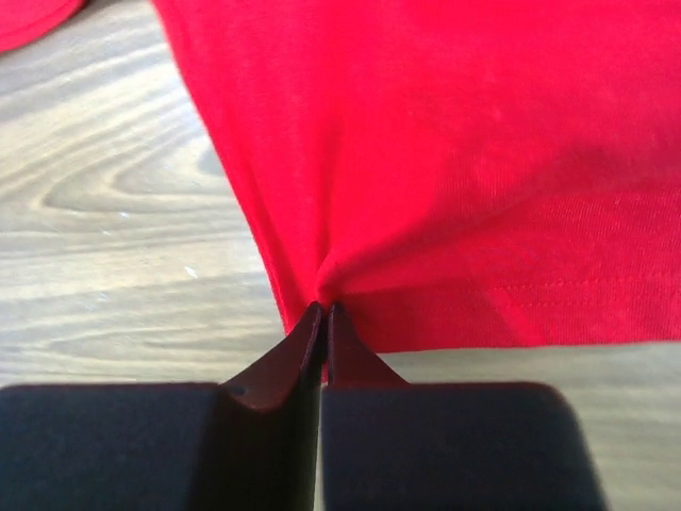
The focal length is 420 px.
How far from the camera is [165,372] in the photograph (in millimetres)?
199

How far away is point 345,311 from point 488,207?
5.5cm

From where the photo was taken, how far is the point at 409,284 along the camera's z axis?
0.138 metres

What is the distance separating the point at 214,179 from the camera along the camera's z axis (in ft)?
0.500

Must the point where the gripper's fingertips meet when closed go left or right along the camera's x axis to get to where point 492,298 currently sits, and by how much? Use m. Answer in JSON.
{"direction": "right", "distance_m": 0.053}

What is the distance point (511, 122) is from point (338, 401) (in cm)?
10.3

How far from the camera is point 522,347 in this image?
133mm

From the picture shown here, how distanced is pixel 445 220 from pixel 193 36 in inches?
3.94

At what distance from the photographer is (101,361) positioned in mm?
213

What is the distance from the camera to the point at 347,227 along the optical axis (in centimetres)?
13.6

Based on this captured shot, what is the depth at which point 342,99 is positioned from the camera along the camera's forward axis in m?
0.125

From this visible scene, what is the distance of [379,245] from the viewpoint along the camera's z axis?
13.1 centimetres

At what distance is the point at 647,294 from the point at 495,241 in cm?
4.4

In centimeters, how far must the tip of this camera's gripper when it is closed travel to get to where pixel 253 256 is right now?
3.6

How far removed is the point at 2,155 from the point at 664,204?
0.252 metres

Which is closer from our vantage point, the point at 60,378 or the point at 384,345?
the point at 384,345

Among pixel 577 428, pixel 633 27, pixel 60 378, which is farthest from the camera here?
pixel 60 378

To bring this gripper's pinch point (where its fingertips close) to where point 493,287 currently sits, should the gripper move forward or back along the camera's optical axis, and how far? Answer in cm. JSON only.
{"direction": "back", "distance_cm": 2.0}

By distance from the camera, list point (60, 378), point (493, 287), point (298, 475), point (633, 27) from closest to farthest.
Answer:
point (298, 475) → point (633, 27) → point (493, 287) → point (60, 378)

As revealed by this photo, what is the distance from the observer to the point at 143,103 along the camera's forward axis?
0.496 feet

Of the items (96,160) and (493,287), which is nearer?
(493,287)

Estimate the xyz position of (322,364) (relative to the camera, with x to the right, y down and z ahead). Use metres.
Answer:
(-0.004, 0.023, 0.091)

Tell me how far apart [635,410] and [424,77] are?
0.120 meters

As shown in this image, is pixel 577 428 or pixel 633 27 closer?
pixel 577 428

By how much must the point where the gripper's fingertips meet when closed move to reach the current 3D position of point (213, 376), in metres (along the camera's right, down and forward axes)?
(-0.053, 0.034, 0.040)

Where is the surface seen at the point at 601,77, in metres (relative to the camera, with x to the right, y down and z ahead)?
(0.064, -0.045, 0.102)

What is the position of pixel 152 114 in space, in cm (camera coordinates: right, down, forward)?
(-7.0, -5.2, 15.1)
